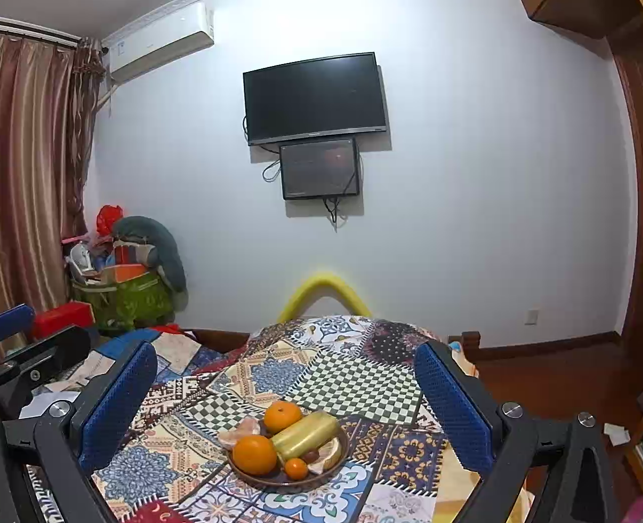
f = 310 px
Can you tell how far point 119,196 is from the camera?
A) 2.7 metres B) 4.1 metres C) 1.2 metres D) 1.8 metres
D

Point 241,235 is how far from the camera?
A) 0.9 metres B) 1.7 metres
B

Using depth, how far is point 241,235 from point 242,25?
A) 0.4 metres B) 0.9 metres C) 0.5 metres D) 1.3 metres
D

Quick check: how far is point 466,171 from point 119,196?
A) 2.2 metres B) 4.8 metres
A

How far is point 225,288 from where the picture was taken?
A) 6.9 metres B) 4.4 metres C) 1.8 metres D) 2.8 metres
C

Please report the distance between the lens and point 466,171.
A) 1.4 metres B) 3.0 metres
A

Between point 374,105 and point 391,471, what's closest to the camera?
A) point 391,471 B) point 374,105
A

